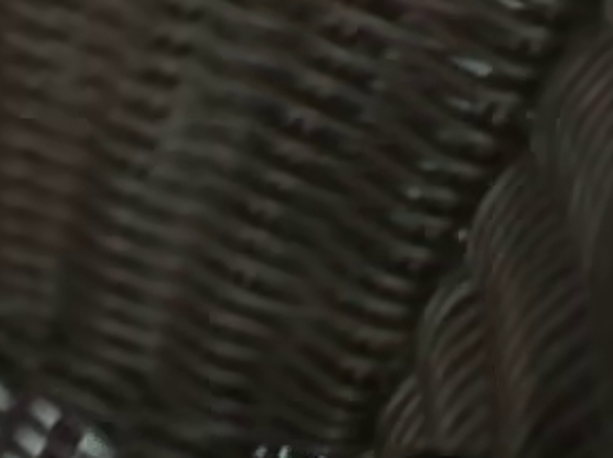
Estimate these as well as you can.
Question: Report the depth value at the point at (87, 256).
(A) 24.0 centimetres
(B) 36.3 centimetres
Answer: (A)

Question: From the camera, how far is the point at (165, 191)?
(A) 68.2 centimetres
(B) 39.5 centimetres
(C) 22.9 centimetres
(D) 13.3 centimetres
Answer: (C)

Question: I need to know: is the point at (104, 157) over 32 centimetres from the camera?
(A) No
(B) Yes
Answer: (A)

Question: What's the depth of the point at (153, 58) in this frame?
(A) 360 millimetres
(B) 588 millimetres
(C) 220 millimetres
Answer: (C)

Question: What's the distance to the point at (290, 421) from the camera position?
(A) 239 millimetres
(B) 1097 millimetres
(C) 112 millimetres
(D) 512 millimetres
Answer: (A)

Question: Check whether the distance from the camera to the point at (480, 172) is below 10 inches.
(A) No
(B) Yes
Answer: (B)

